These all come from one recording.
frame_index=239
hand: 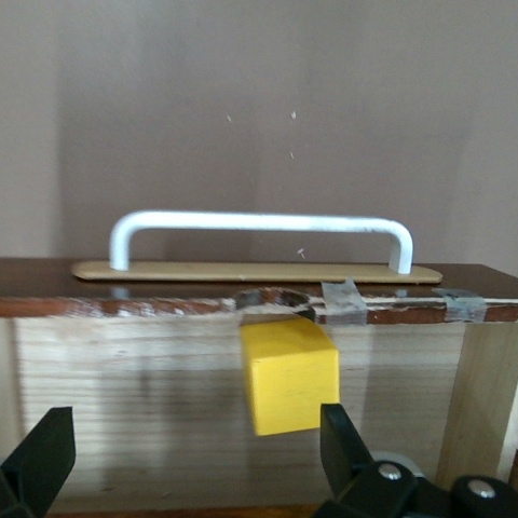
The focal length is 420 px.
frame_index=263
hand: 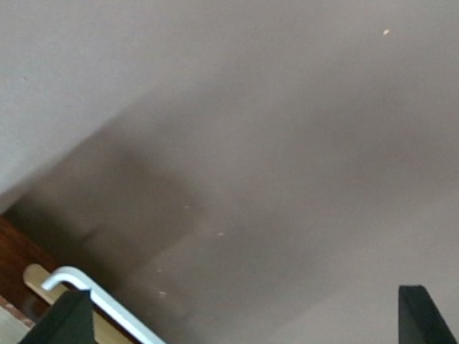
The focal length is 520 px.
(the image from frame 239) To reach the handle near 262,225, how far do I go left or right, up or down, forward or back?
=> 3.1cm to the right, then 7.1cm up, then 6.6cm forward
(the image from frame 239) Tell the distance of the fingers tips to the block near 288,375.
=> 6.4cm
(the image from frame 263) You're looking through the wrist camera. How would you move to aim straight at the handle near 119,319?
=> 14.5cm to the left, then 18.7cm down
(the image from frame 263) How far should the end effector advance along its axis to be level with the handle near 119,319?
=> 32.5cm
